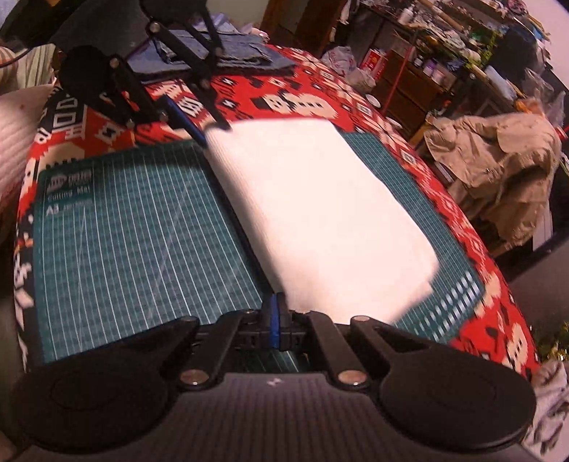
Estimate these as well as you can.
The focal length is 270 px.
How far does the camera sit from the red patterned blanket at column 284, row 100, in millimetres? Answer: 370 mm
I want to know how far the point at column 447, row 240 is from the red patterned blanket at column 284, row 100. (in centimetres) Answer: 30.7 cm
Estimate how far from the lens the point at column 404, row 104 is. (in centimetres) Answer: 154.4 cm
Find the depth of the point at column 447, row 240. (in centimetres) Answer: 31.5 cm
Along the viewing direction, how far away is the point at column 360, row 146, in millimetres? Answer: 362 mm
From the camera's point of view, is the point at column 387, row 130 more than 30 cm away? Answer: Yes
